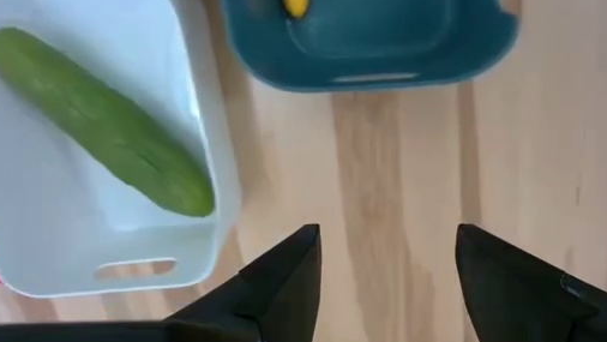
Depth aside, aligning with the white basket at (79, 251) needs a move of twenty-one centimetres to the left and nine centimetres down.
